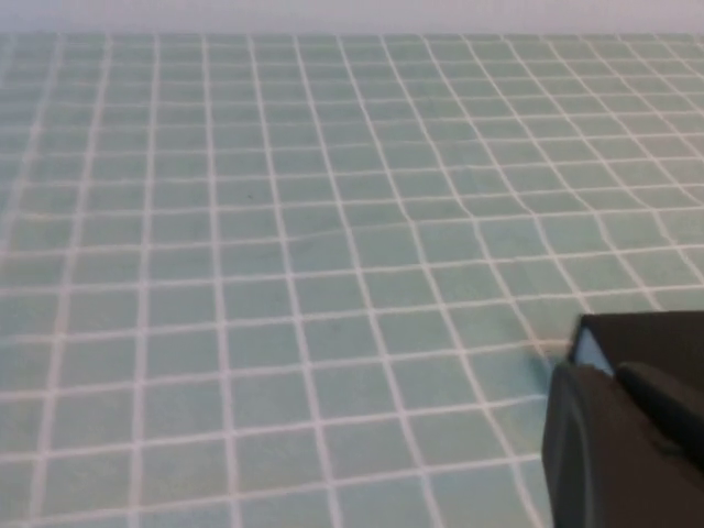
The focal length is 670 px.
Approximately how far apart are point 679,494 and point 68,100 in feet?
2.000

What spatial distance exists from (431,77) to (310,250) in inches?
11.29

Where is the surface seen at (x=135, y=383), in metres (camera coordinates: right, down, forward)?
(-0.117, 0.057, 0.368)

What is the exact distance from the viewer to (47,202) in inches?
18.90

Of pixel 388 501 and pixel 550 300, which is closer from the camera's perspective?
pixel 388 501

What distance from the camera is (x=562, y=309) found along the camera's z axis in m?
0.422

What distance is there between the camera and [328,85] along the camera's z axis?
0.631m

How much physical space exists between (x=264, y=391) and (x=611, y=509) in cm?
31.2

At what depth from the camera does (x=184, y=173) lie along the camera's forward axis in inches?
20.25

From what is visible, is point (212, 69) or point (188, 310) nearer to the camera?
point (188, 310)

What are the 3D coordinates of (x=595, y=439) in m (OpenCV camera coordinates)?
(0.031, 0.020, 0.083)

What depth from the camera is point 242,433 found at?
34.6 cm

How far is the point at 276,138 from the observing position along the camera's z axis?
22.03 inches

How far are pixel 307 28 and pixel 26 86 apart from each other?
0.938 ft

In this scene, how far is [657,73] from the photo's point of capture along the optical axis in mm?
691

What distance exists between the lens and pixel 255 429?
34.8 centimetres

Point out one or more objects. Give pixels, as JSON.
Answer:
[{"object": "glasses case", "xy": [644, 336]}]

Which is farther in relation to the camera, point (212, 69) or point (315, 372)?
point (212, 69)
